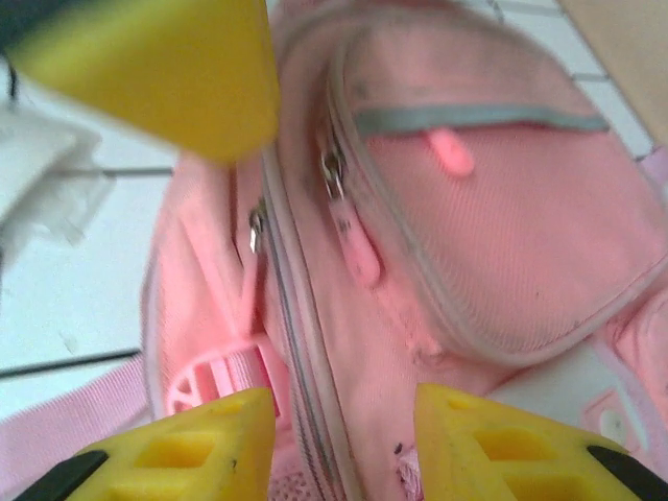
Input: Would the pink strap at [43, 435] mostly fit inside a crop of the image's right half?
Output: No
Input: Which vertical line of a 3x3 composition grid lies closer to the pink strap at [43, 435]: left or right?
Output: Left
